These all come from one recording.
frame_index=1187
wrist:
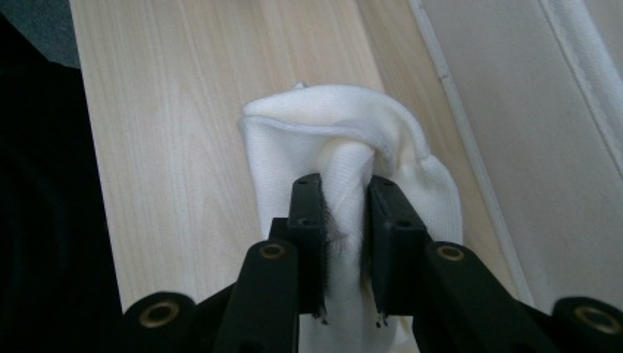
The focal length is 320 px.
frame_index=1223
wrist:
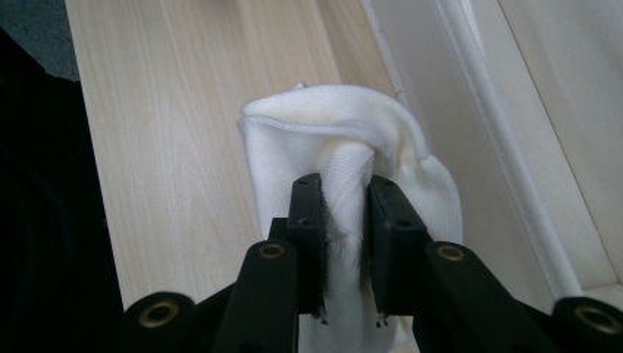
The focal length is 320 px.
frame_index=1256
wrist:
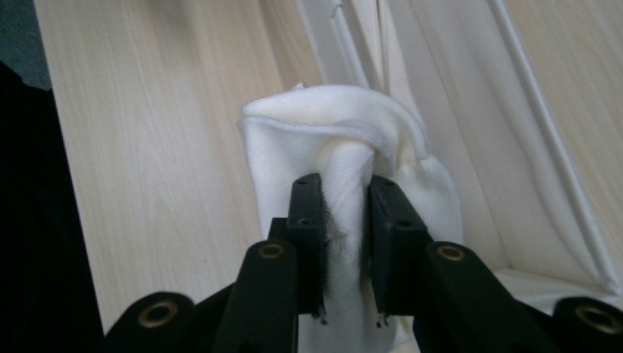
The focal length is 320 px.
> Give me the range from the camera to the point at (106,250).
10.6 in
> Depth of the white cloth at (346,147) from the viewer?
3.8 in
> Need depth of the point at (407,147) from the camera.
4.5 in
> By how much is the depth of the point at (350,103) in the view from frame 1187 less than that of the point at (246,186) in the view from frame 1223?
5.3 in
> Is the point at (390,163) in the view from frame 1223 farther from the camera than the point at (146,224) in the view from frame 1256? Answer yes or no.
no
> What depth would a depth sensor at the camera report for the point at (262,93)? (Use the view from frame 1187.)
8.7 in
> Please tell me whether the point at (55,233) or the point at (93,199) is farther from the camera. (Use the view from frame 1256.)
the point at (55,233)
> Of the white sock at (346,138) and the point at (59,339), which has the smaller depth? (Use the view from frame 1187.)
the white sock at (346,138)
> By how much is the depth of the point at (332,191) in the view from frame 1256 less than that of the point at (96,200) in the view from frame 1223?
9.6 in
